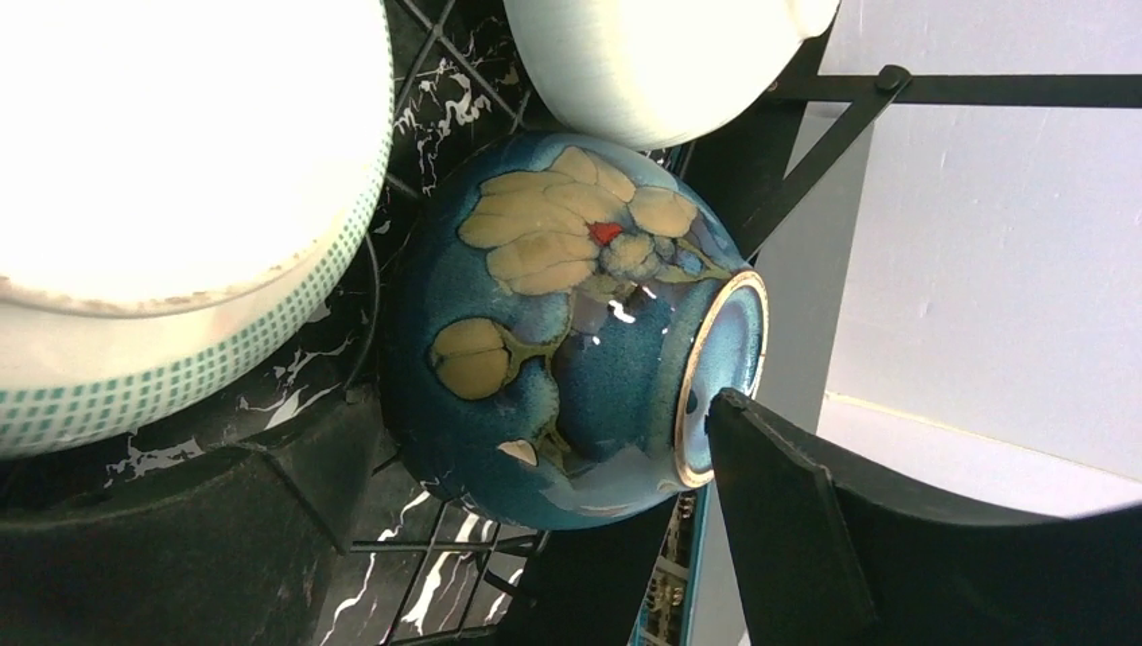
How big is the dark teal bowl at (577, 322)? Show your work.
Physical size ~ 10.4 cm
Opposite edges: (488, 516), (652, 163)
Size in the image = sqrt((652 - 488)**2 + (516 - 163)**2) = 389 px
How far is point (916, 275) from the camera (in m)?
0.56
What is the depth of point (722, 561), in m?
0.41
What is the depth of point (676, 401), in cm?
13.3
